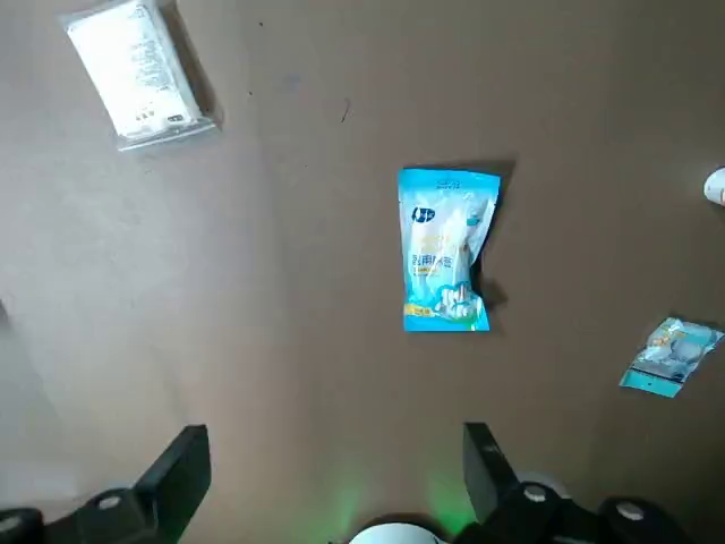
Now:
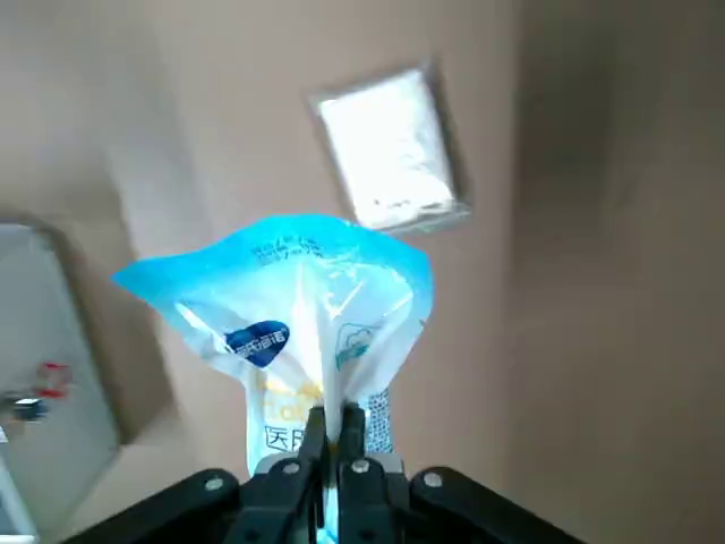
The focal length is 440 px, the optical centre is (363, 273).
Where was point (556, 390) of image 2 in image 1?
[322, 285]
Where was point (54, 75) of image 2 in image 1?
out of view
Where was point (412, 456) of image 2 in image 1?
[215, 347]
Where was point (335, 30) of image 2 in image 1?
out of view
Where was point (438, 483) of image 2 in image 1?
on the gripper
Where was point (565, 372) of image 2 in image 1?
[326, 268]
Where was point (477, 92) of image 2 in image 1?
[205, 16]
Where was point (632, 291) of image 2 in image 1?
[367, 196]
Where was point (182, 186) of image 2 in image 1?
out of view
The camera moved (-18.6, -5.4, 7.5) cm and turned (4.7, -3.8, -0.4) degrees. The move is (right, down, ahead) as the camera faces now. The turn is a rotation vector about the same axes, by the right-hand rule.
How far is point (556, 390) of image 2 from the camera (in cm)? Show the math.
Match in image 1: (322, 285)
Lens distortion: small
With the camera's turn undone = (322, 285) rotated by (-4.7, 3.8, 0.4) degrees = (351, 321)
Shift in x = 351 − 556 = -205 px
Pixels from centre = 351 − 363 = -12 px
Depth = (focal length × move right − pixels from centre × move ahead) / shift = (440 × (-18.6) − (-12) × 7.5) / (-205) = (-8184 − (-90)) / (-205) = -8094 / (-205) = 39.5 cm
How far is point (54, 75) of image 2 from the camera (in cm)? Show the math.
Match in image 1: out of view, so can't triangulate
Depth ≈ 33.0 cm
